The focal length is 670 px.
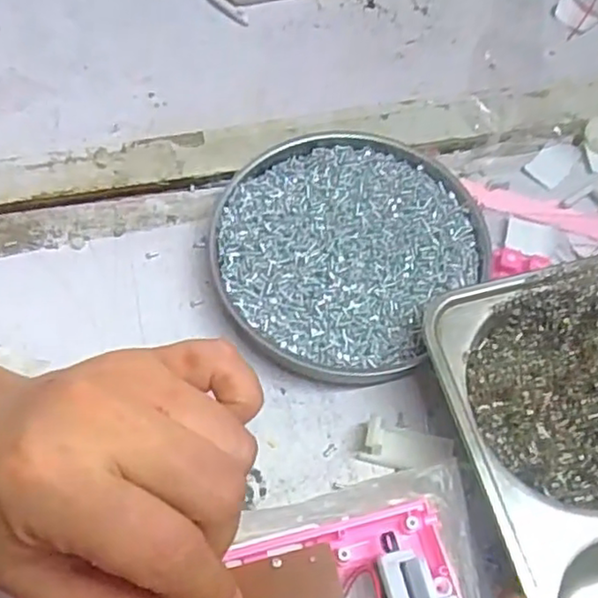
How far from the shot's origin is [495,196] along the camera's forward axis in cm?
38.0

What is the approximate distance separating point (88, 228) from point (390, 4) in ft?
0.799

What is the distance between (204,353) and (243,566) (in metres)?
0.084

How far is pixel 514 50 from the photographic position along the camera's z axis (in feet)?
1.403

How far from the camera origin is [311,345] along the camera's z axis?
1.038 feet

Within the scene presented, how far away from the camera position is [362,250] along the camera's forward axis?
0.339 metres

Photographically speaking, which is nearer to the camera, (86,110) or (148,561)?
(148,561)

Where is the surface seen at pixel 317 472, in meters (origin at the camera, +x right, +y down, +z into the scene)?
(0.009, 0.079, 0.305)

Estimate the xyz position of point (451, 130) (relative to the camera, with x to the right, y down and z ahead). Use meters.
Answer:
(0.088, -0.098, 0.393)

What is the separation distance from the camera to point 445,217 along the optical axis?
0.345 m

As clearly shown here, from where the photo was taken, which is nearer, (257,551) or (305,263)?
(257,551)

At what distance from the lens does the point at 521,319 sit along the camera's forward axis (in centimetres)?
30.3

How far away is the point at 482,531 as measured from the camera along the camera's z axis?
0.964ft

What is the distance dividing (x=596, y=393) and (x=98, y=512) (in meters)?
0.208

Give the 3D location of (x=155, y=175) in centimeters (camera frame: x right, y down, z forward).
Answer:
(-7.8, -6.7, 36.8)

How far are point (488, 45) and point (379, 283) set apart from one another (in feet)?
0.637

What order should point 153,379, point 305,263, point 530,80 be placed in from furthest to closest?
point 530,80, point 305,263, point 153,379

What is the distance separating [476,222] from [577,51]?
168 millimetres

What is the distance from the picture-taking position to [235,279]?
328 mm

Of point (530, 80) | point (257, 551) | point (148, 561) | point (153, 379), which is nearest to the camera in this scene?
point (148, 561)

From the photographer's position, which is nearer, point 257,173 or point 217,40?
point 257,173

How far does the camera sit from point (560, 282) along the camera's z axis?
1.000 feet

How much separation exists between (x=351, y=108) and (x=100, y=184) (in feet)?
0.486
